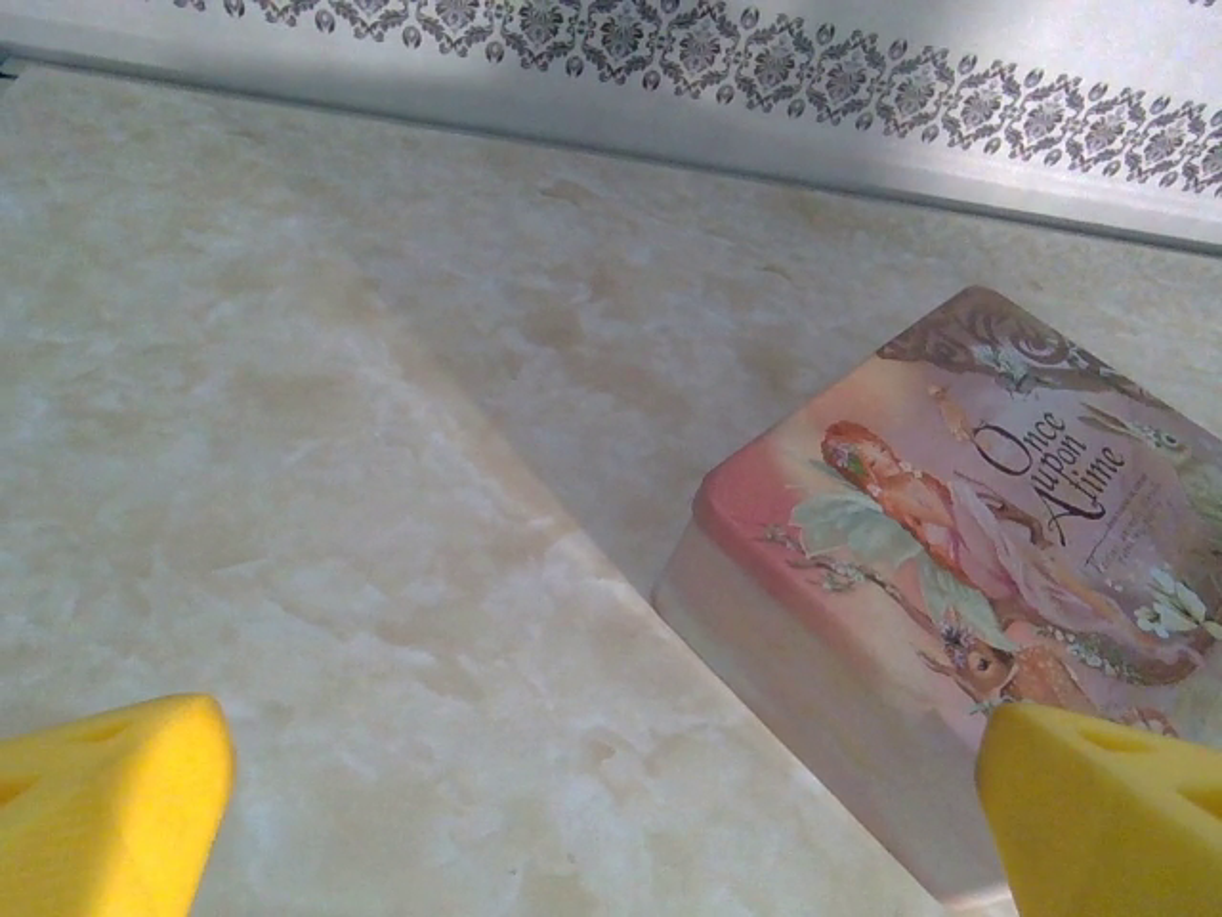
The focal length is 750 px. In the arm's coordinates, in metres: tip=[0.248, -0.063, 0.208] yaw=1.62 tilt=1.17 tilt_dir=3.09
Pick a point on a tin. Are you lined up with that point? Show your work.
Tin: pixel (953, 554)
Where the gripper would land if lowered vertically: below the picture
Offset right in the picture ≈ 0.159 m
Offset up in the picture ≈ 0.120 m
Picture right, in the arm's axes = (cos(yaw), sin(yaw)) = (cos(1.62), sin(1.62)) = (-0.049, 0.999)
Picture up, in the arm's axes = (-sin(yaw), cos(yaw)) = (-0.999, -0.049)
Move = offset right · picture right + offset up · picture up = 0.159 · (-0.049, 0.999) + 0.120 · (-0.999, -0.049) = (-0.128, 0.153) m
Goal = tip + move = (0.248, -0.063) + (-0.128, 0.153) = (0.120, 0.090) m
Length of the move = √((-0.128)² + 0.153²) = 0.199 m
Lined up (within 0.02 m)? 0.199 ≥ 0.02, so no
